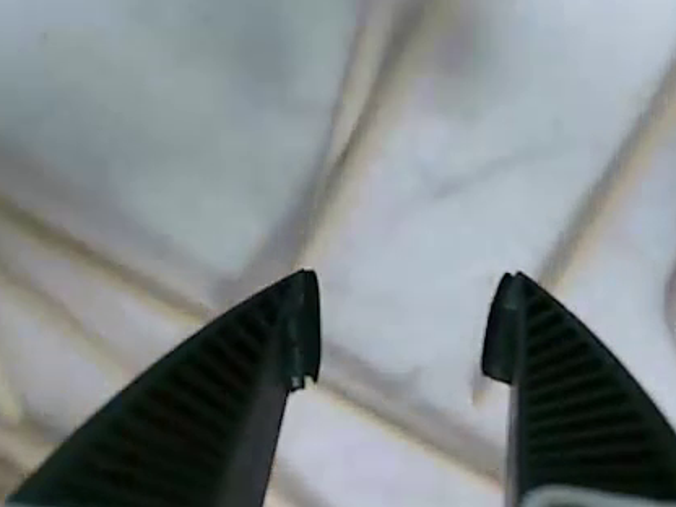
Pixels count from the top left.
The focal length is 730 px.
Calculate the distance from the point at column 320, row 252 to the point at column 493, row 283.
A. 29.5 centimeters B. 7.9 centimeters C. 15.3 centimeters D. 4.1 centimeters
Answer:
D
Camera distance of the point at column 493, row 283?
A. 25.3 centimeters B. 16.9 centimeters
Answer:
B
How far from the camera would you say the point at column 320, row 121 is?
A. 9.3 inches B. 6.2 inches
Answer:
B
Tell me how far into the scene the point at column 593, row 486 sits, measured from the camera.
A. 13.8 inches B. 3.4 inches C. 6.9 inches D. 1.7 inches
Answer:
B
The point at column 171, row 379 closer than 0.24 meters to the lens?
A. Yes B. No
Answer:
A
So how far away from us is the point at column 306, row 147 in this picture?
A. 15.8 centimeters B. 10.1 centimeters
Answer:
A
